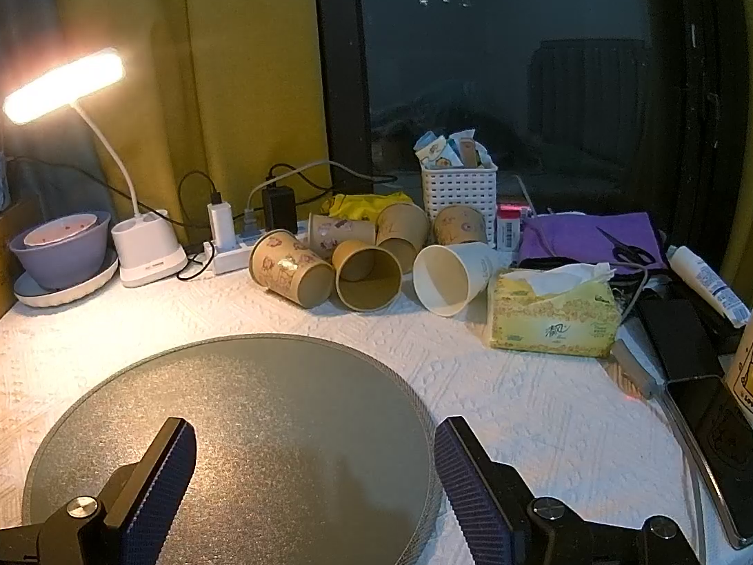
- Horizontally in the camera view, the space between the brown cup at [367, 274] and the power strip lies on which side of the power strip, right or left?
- Right.
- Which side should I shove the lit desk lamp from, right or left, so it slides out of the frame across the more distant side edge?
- Left.
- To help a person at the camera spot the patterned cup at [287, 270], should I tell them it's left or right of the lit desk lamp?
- Right.
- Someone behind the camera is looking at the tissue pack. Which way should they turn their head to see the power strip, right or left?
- Left.
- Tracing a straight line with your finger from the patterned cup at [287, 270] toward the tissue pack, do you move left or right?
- Right.
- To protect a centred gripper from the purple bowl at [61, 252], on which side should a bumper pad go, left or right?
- Left.
